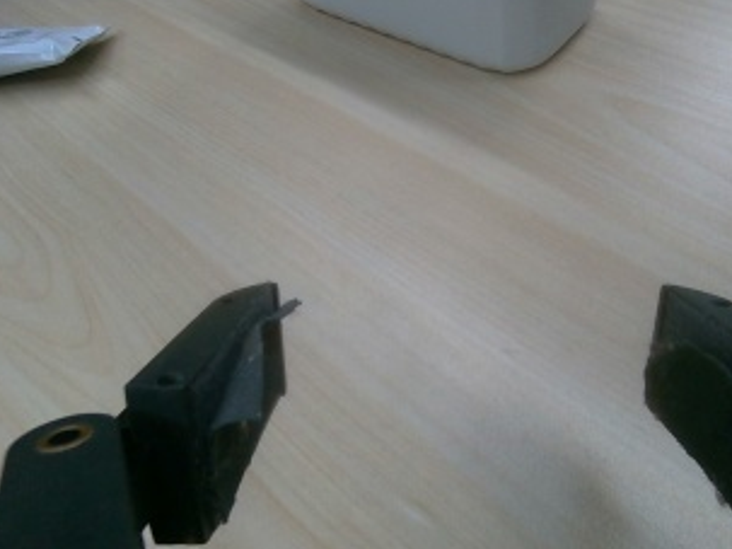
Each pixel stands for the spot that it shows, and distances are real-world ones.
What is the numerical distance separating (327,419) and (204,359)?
3.36 inches

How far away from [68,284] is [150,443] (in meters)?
0.155

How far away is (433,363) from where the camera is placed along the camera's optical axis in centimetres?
15.3

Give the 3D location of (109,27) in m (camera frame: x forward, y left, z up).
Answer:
(0.296, 0.137, 0.133)

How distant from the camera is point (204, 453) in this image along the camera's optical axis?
69mm

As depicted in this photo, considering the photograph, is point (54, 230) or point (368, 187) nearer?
point (368, 187)

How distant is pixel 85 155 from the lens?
238 mm

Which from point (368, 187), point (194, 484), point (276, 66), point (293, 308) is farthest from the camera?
point (276, 66)

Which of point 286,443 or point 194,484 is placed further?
point 286,443

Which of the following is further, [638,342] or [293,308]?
[293,308]

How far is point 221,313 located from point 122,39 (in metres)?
0.260

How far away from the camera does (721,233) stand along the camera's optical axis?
15.5cm

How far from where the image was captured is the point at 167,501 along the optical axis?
2.75 inches

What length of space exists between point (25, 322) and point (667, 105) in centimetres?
24.6

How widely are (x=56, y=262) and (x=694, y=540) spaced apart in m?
0.223

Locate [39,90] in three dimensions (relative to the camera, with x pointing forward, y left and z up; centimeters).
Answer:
(27.4, 15.9, 9.0)

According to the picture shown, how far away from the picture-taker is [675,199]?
16.4 centimetres

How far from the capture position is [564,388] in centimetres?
14.1

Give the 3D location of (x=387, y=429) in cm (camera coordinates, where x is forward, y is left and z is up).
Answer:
(14.6, -0.6, -4.3)

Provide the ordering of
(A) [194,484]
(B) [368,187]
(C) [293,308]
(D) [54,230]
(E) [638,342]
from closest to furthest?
(A) [194,484], (E) [638,342], (C) [293,308], (B) [368,187], (D) [54,230]

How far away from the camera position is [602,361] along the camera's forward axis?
0.143m

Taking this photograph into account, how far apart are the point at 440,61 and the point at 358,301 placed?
120 mm

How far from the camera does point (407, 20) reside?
0.735ft
